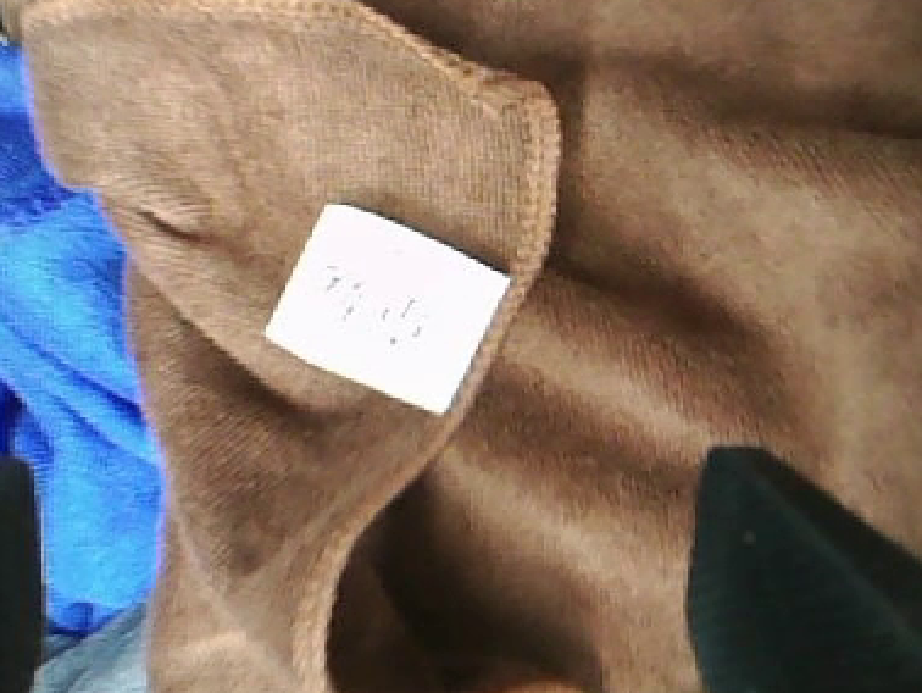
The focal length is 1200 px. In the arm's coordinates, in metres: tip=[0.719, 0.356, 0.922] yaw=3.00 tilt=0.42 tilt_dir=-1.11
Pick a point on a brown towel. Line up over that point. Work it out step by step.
Brown towel: at (698, 6)
Spot straight below the gripper: (460, 414)
Gap right in the image ≈ 0.036 m
Gap up in the image ≈ 0.069 m
Image right, in the arm's axes = (cos(yaw), sin(yaw)) = (cos(3.00), sin(3.00)) = (-0.990, 0.141)
Image up, in the arm's axes = (-sin(yaw), cos(yaw)) = (-0.141, -0.990)
Move = gap right × image right + gap up × image up = 0.036 × (-0.990, 0.141) + 0.069 × (-0.141, -0.990) = (-0.045, -0.063) m
Goal = tip + move = (0.719, 0.356) + (-0.045, -0.063) = (0.674, 0.293) m
Length of the move = √((-0.045)² + (-0.063)²) = 0.077 m
Lined up before the move (within 0.02 m)? 0.077 ≥ 0.02, so no
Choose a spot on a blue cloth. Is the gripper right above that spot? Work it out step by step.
Blue cloth: at (15, 252)
Spot straight below the gripper: (460, 414)
Gap right in the image ≈ -0.090 m
Gap up in the image ≈ 0.023 m
Image right, in the arm's axes = (cos(yaw), sin(yaw)) = (cos(3.00), sin(3.00)) = (-0.990, 0.141)
Image up, in the arm's axes = (-sin(yaw), cos(yaw)) = (-0.141, -0.990)
Move = gap right × image right + gap up × image up = -0.090 × (-0.990, 0.141) + 0.023 × (-0.141, -0.990) = (0.086, -0.035) m
Goal = tip + move = (0.719, 0.356) + (0.086, -0.035) = (0.805, 0.321) m
Length of the move = √(0.086² + (-0.035)²) = 0.093 m
Lined up (within 0.02 m)? 0.093 ≥ 0.02, so no
